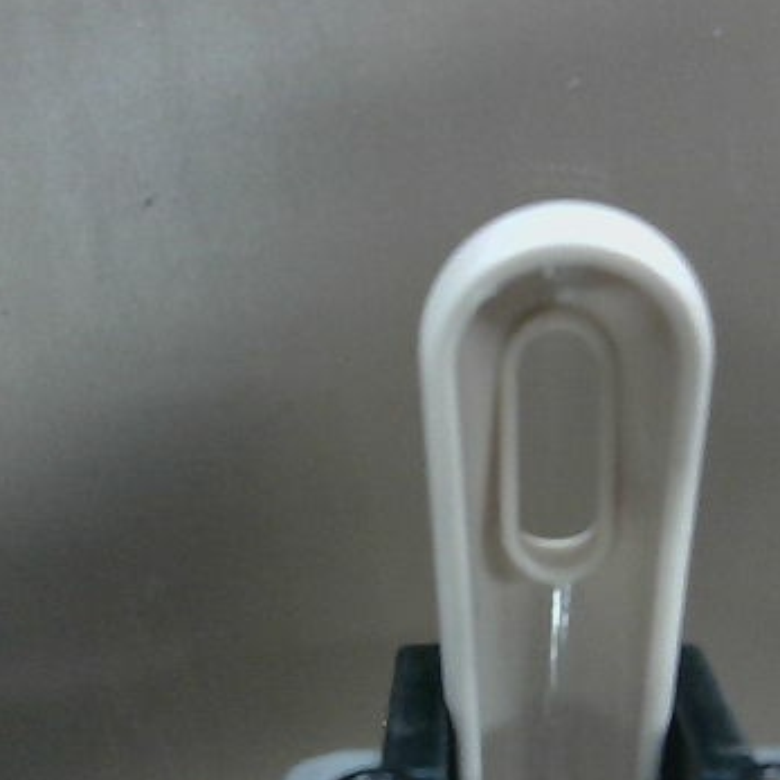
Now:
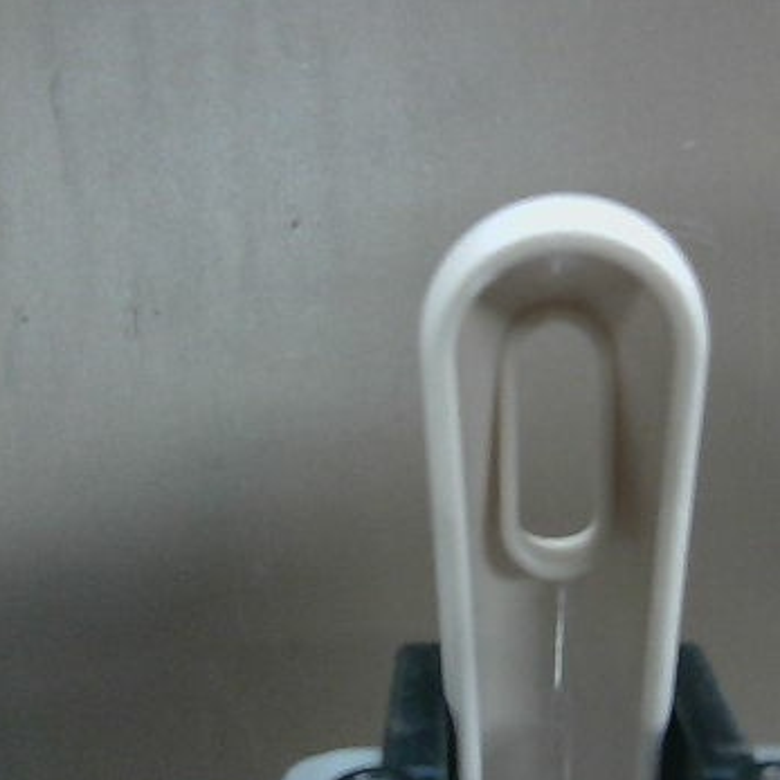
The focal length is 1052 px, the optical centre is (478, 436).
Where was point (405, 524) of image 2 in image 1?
[306, 519]
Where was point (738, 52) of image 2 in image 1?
out of view
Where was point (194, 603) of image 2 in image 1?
[85, 623]
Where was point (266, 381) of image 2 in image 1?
[136, 378]
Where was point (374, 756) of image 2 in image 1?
on the gripper
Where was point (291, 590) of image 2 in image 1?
[189, 599]
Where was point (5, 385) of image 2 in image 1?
out of view
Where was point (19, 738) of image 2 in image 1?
out of view
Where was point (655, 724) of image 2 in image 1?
moved
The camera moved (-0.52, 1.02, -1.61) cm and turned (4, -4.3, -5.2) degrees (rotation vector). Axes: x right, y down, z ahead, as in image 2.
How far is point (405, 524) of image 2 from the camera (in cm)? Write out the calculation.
In image 1: (306, 519)
Lens distortion: small
Corrected for the turn = (306, 519) rotated by (-4, 4.3, 5.2) degrees = (375, 580)
Parallax in y = 580 − 524 = 56 px
Pixels from centre = 580 − 436 = 144 px
Depth = (focal length × move down − pixels from centre × move ahead) ÷ parallax = (1052 × 1.02 − 144 × (-1.61)) ÷ 56 = (1073.04 − (-231.84)) ÷ 56 = 1304.88 ÷ 56 = 23.3 cm
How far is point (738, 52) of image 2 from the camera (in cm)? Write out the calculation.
In image 1: out of view, so can't triangulate
Depth ≈ 21.2 cm
